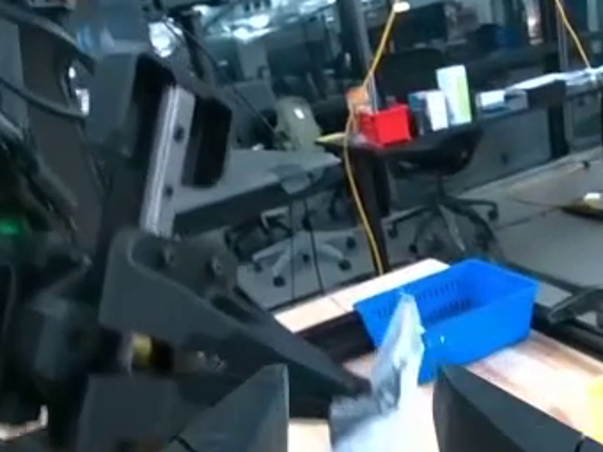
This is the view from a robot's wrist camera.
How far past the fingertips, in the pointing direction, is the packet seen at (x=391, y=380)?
Estimated 3.3 cm.
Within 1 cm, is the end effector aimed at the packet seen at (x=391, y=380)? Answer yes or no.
No.
